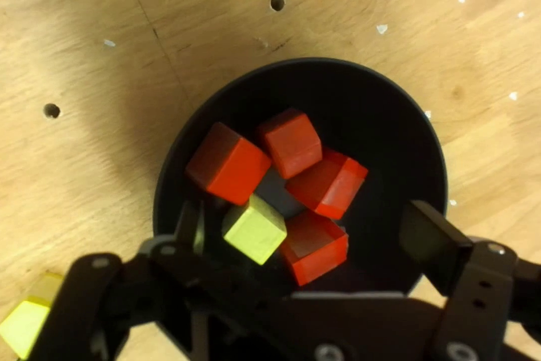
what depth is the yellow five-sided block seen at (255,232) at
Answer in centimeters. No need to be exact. It's about 24 cm away.
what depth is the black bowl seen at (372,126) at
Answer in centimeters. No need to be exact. It's about 24 cm away.
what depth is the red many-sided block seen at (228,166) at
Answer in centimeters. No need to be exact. It's about 21 cm away.
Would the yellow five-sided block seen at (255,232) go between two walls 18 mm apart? No
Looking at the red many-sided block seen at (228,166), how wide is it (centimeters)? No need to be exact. My estimate is 4 cm.
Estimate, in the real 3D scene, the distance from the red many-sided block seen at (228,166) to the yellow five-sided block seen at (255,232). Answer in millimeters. I get 50 mm.
